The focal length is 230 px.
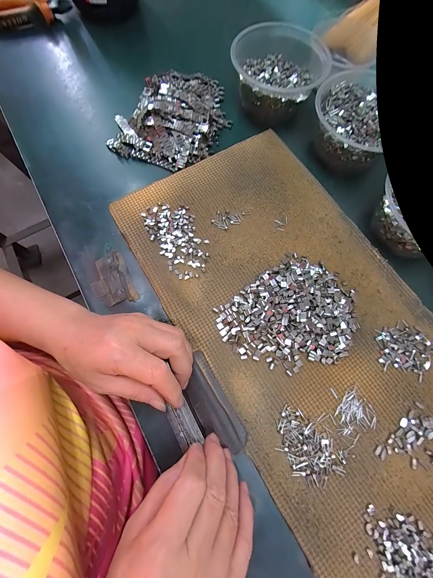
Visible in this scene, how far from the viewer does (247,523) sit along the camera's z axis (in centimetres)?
17.9

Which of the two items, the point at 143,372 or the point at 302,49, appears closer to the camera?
the point at 143,372

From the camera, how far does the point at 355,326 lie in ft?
0.864

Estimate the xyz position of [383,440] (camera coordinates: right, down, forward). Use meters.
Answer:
(0.168, 0.152, 0.233)

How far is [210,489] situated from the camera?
16.4 centimetres

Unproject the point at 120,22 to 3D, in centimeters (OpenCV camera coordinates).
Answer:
(-17.3, -47.9, 41.6)

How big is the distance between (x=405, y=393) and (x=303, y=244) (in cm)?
19.7

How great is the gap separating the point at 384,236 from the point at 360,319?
0.108 m

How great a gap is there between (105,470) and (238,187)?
35.8 centimetres

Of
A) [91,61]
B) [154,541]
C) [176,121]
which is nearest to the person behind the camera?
[154,541]

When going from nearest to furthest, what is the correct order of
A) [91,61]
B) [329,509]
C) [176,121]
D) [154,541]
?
[154,541] < [329,509] < [176,121] < [91,61]

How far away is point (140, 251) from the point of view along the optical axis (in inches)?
11.14

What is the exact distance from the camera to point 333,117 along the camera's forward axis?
29.3 cm

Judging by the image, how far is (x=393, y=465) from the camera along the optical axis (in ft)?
0.744

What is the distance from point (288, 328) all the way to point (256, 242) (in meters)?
0.113

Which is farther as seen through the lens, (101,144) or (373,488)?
(101,144)

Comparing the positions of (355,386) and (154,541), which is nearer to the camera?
(154,541)

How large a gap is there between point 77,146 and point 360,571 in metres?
0.582

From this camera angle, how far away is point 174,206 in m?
0.300

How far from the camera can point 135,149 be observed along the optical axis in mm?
329

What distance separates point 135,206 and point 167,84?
18.6cm

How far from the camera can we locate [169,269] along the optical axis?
276 millimetres

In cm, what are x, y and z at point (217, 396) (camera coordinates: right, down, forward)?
(0.1, 11.0, 23.8)
